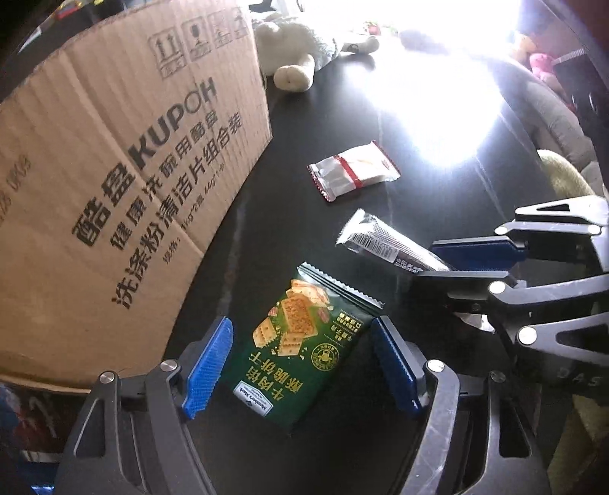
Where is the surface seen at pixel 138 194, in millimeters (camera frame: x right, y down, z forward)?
(-70, -28, 80)

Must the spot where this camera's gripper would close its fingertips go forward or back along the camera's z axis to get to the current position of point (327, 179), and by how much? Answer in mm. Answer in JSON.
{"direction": "forward", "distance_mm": 36}

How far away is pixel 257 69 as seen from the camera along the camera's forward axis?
12.6 centimetres

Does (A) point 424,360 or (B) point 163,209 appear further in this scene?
(B) point 163,209

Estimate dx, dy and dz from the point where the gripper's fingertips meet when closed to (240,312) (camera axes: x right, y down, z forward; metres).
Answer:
(-0.036, -0.003, 0.003)

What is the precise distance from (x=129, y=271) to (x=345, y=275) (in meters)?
0.117

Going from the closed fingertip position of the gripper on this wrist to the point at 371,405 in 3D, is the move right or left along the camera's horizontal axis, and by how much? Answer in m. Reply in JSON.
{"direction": "right", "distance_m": 0.037}

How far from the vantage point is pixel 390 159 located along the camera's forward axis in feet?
0.542

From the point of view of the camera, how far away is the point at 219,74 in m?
0.096

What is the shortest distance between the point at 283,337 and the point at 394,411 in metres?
0.075

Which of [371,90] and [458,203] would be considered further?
[371,90]

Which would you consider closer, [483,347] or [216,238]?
[483,347]

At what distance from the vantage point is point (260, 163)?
0.612 feet

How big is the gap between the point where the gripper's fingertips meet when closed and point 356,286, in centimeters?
3.7

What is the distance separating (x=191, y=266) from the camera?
5.35 inches

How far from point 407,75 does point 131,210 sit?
42.5cm

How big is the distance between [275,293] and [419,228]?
105mm

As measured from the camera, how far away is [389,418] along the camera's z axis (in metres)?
0.099

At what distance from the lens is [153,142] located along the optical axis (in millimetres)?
78

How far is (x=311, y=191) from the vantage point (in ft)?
0.549

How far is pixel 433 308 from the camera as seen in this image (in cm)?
12.2

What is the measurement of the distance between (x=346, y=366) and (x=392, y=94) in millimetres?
314

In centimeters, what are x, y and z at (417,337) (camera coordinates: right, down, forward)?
(6.6, 4.5, 11.7)

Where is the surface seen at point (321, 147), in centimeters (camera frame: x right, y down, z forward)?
(1.7, -9.8, 19.0)

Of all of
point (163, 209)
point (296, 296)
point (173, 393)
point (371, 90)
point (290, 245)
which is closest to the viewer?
point (173, 393)

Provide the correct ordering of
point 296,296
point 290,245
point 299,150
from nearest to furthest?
1. point 296,296
2. point 290,245
3. point 299,150

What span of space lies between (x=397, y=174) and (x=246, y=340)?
155 millimetres
